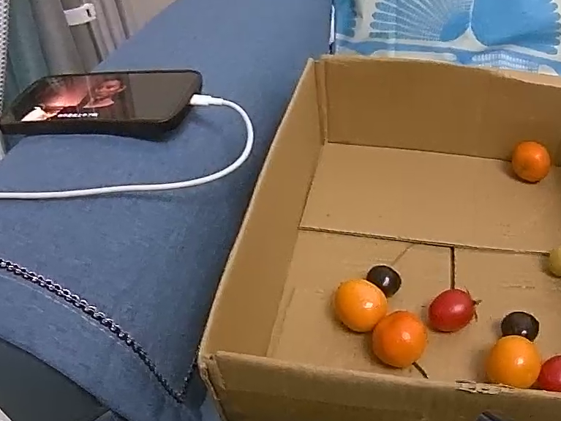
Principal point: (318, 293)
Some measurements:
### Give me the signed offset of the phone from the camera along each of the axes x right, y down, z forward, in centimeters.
(-14.8, -13.6, 37.8)

